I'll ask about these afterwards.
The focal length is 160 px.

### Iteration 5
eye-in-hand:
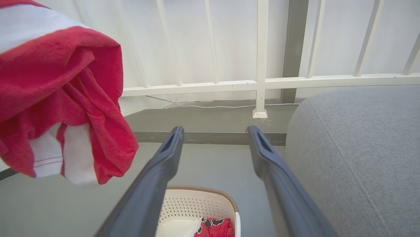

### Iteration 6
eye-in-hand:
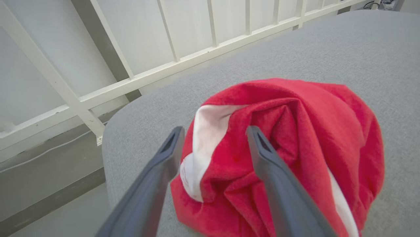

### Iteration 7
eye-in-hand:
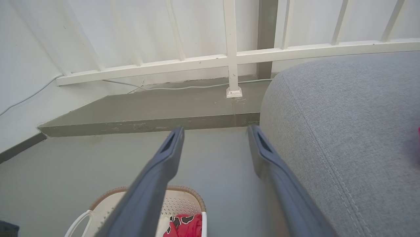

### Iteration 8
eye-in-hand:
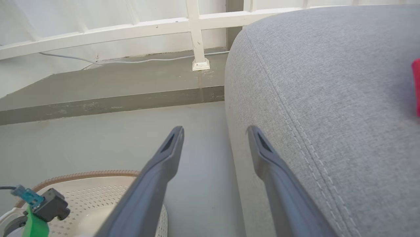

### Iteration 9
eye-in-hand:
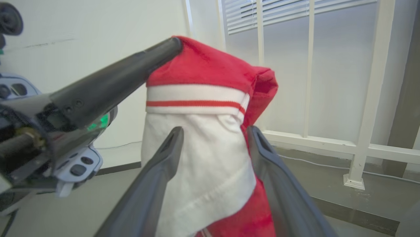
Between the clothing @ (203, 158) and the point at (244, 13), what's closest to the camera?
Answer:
the clothing @ (203, 158)
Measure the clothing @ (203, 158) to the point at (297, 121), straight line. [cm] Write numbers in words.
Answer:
ninety-five centimetres
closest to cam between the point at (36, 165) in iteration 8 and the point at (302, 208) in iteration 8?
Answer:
the point at (302, 208) in iteration 8
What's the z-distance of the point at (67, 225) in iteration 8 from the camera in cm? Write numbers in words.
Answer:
thirty-five centimetres
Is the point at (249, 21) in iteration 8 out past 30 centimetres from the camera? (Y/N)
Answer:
Y
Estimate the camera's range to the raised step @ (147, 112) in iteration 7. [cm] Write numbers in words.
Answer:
seventy-three centimetres
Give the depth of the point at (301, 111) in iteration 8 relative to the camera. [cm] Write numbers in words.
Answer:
fourteen centimetres
